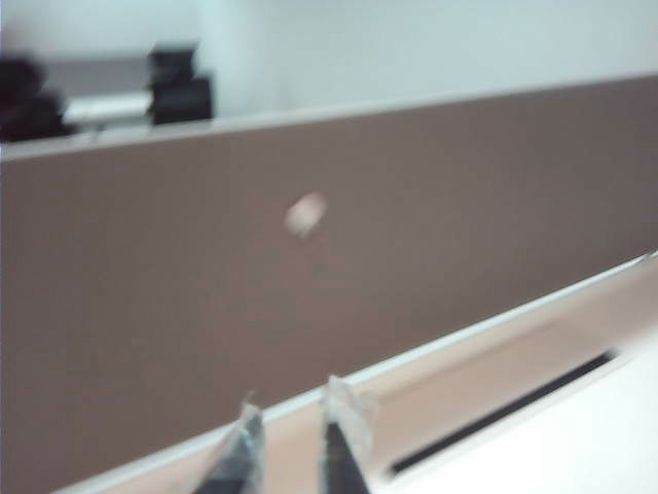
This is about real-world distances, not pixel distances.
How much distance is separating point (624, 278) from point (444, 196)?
1.391 feet

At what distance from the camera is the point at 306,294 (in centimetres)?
48.8

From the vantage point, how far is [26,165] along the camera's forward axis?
1.041ft

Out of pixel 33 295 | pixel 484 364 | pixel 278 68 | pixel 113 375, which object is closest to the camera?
pixel 33 295

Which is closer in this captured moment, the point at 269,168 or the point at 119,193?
the point at 119,193

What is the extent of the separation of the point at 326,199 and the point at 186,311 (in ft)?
0.550

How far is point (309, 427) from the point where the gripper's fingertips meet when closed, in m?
0.453

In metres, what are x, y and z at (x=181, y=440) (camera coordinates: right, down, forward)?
(-0.158, 0.195, 0.475)

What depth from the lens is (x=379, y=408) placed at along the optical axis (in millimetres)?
540

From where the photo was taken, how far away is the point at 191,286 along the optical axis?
1.363 ft

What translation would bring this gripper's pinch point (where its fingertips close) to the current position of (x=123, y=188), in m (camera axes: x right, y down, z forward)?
(-0.153, -0.083, 0.261)

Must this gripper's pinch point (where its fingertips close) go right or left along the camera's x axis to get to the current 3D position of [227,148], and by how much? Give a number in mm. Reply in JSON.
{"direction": "left", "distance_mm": 82}

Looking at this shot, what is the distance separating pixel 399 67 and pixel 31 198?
29.80 inches

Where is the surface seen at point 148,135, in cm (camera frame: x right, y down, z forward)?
(-14.3, -8.5, 35.4)

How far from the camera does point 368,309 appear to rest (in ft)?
1.787

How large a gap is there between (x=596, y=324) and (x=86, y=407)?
0.636m

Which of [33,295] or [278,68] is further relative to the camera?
[278,68]

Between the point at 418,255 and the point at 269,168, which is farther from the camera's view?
the point at 418,255

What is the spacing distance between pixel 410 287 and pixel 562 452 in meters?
0.231

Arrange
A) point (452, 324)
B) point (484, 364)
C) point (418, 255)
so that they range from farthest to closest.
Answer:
point (452, 324)
point (484, 364)
point (418, 255)

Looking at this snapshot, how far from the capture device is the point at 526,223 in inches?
25.52

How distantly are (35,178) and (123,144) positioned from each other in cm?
6.2

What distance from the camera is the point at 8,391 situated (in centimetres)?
36.8

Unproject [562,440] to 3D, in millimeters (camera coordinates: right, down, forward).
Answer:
(235, 201, 489)

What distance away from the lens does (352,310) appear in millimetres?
531

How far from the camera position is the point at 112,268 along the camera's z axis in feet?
1.226

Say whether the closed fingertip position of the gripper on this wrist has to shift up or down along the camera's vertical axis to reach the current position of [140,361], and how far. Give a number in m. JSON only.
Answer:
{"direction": "down", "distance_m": 0.063}
